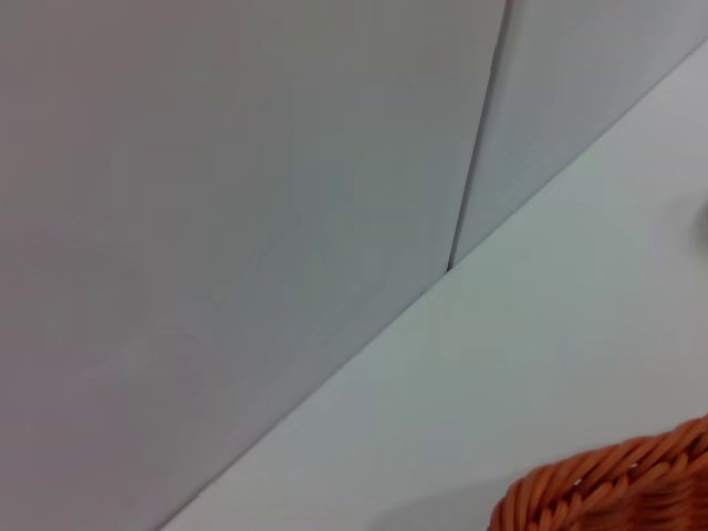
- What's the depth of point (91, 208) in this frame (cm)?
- Around 15.8 cm.
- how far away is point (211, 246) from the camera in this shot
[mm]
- Around 197 mm.
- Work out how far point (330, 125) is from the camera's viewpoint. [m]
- Around 0.210 m.
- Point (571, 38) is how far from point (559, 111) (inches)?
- Around 1.9 in.
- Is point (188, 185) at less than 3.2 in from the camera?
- Nope.
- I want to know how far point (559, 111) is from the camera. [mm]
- Around 362 mm.
